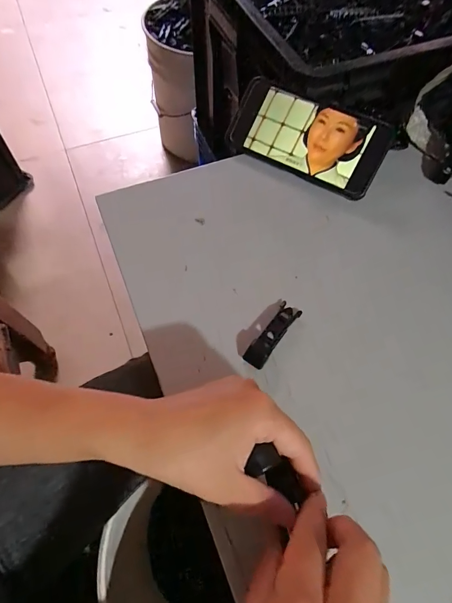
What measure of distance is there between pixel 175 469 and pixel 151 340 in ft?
0.438

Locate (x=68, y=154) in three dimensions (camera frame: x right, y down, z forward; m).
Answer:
(-0.552, -0.511, 1.297)

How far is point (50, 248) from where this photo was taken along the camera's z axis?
1.065 meters

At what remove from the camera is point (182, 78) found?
96.3cm

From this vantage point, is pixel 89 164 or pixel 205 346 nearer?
pixel 205 346

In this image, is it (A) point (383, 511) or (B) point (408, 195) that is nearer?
(A) point (383, 511)

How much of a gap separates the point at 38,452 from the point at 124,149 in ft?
4.071

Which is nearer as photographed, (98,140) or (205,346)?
(205,346)

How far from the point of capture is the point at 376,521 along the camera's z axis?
0.947 ft

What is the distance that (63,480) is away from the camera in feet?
1.239

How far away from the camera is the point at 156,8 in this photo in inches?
37.88

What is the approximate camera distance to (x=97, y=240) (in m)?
1.093

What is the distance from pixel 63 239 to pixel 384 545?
106.3 centimetres

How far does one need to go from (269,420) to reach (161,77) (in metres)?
1.044

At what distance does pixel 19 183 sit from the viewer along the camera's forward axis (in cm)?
116.0

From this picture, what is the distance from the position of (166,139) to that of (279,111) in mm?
858

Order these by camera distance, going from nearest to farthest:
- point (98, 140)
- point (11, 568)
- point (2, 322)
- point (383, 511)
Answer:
point (383, 511) → point (11, 568) → point (2, 322) → point (98, 140)

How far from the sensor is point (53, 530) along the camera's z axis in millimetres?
365

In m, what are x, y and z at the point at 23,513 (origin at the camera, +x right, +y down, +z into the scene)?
(-0.195, 0.203, 0.357)

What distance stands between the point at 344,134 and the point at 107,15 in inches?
76.79

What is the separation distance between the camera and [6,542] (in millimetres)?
344

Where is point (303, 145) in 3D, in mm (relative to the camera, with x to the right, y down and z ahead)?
(83, -167, 400)

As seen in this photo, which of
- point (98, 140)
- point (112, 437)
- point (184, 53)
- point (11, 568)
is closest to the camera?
point (112, 437)
